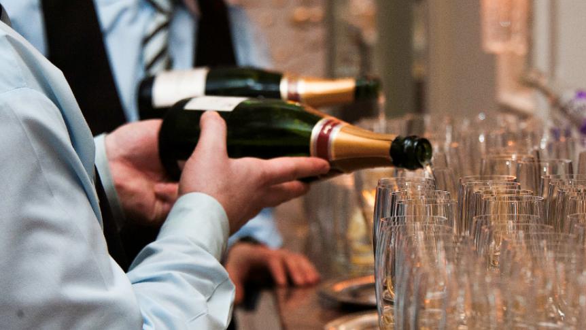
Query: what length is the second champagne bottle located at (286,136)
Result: 1 foot
